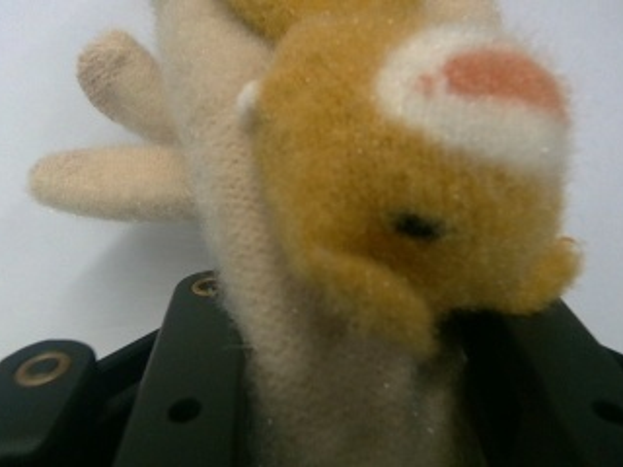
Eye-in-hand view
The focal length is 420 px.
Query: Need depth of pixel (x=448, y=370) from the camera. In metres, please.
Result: around 0.078 metres
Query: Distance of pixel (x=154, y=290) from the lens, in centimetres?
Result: around 14.3 centimetres
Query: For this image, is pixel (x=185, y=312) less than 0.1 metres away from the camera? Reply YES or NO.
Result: YES
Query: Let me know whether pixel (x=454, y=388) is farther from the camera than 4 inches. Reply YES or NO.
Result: NO
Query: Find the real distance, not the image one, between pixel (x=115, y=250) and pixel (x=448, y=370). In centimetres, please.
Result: around 11.7 centimetres
